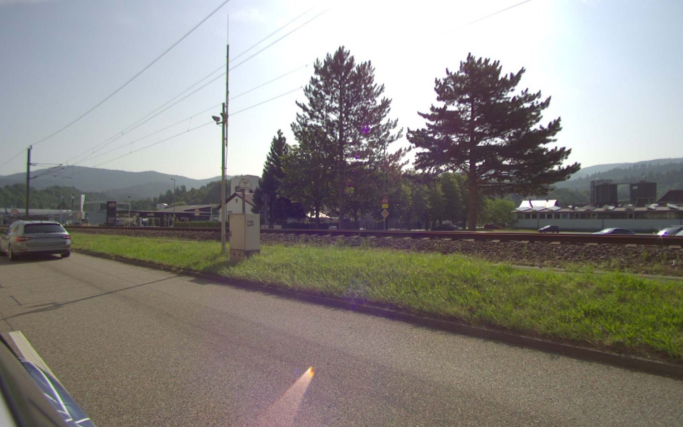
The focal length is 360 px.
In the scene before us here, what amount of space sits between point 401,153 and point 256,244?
68.9 ft

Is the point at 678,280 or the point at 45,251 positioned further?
the point at 45,251

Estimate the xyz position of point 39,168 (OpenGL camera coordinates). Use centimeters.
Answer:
(-3651, 527, -4270)

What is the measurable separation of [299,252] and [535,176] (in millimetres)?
19686

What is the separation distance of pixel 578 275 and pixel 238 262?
25.3ft

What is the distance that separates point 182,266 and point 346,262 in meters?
5.27

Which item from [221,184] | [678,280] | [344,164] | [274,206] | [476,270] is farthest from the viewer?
[274,206]

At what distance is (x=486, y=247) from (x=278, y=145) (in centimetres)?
4356

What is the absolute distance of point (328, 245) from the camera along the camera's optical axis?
1112 cm

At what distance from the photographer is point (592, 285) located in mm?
4832

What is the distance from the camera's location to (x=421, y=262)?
6.98 m

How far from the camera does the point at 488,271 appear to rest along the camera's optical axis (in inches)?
233

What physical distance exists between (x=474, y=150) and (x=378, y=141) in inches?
360

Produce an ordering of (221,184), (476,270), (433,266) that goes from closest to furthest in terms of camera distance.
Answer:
1. (476,270)
2. (433,266)
3. (221,184)

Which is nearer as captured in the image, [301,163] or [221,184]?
[221,184]

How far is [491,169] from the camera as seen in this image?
23.5 meters

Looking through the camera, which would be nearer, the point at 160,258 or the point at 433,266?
the point at 433,266

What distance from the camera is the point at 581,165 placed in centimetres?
2231

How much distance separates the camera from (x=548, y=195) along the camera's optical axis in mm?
25885

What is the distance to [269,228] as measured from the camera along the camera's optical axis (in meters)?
45.6

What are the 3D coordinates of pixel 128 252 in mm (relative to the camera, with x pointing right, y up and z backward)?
(-8252, -1475, -13760)

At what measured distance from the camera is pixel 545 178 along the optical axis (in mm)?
21880

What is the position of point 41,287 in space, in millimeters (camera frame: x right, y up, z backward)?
(-6864, -1634, -8085)
